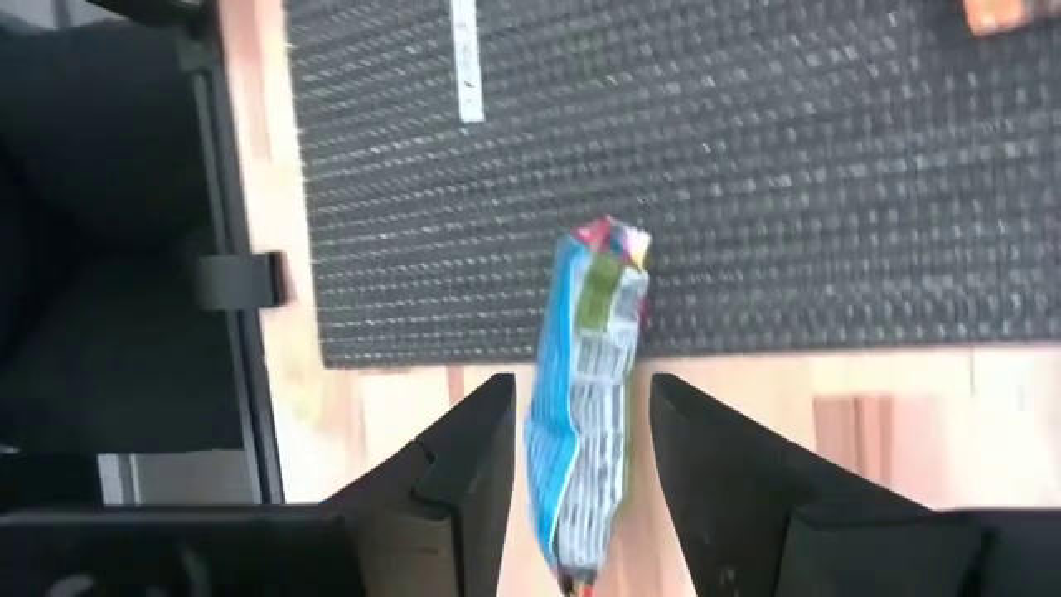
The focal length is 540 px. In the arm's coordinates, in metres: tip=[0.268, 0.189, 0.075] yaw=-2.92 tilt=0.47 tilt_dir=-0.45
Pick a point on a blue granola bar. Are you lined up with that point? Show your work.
Blue granola bar: pixel (584, 398)
Where the gripper would land: (657, 338)
Offset right in the picture ≈ -0.017 m
Offset up in the picture ≈ -0.017 m
Picture right, in the arm's axes = (cos(yaw), sin(yaw)) = (cos(-2.92), sin(-2.92)) = (-0.976, -0.220)
Picture up, in the arm's axes = (-sin(yaw), cos(yaw)) = (0.220, -0.976)
Move = offset right · picture right + offset up · picture up = -0.017 · (-0.976, -0.220) + (-0.017) · (0.220, -0.976) = (0.013, 0.020) m
New position = tip + move = (0.268, 0.189) + (0.013, 0.020) = (0.281, 0.209) m
Length of the move = √(0.013² + 0.020²) = 0.024 m
Lined up (within 0.02 m)? 0.024 ≥ 0.02, so no
